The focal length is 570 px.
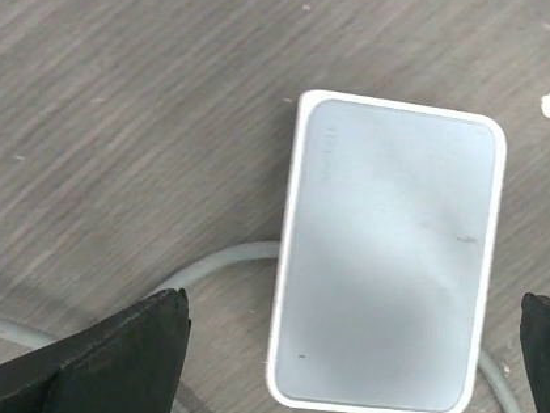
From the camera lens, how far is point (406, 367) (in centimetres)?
18.1

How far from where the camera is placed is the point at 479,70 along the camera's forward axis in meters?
0.201

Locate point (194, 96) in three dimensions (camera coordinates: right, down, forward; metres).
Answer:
(-0.027, -0.039, 0.209)

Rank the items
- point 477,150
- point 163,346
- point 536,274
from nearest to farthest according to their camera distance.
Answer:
point 163,346
point 477,150
point 536,274

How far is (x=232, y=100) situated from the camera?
0.208 metres

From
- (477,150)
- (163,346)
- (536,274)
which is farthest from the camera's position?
(536,274)

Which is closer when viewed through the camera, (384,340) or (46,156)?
(384,340)

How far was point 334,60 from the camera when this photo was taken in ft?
0.670

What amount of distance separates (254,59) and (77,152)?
0.071 m

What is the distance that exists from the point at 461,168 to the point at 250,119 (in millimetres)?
77

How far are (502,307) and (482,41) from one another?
10.0cm

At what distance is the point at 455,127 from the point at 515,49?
48 millimetres

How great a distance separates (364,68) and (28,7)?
0.117 meters

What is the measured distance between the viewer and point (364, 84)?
0.204m

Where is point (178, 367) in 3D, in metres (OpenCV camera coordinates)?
(-0.024, 0.041, 0.148)

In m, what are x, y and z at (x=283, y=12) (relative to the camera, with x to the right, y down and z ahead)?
(0.004, -0.068, 0.204)

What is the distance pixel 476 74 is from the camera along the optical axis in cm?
20.1

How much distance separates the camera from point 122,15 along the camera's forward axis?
0.684 feet

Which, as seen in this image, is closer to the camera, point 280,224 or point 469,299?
point 469,299

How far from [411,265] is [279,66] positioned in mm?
85

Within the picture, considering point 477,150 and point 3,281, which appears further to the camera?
point 3,281

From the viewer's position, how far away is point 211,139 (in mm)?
210

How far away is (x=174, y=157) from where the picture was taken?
0.212m
